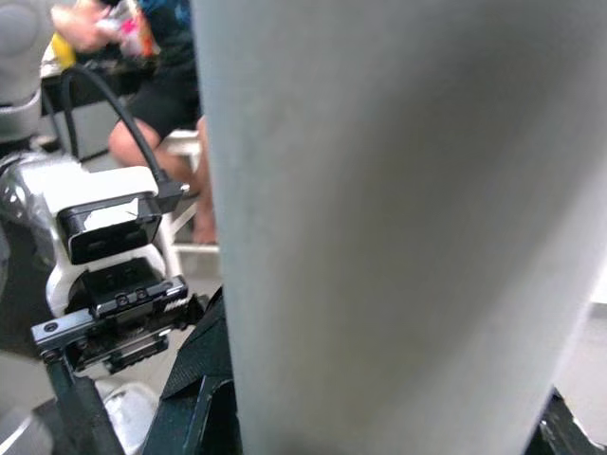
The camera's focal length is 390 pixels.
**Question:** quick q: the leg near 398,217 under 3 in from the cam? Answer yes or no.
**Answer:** yes

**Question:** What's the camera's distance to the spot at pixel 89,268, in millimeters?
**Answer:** 196 mm from the camera.

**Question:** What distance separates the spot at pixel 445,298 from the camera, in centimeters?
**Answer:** I'd say 4.4 cm.

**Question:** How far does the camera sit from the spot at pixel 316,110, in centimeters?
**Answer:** Around 3.9 cm.

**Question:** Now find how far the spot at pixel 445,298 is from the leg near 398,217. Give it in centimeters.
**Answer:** approx 1.2 cm

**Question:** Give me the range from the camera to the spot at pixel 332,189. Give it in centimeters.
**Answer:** 4.2 cm.

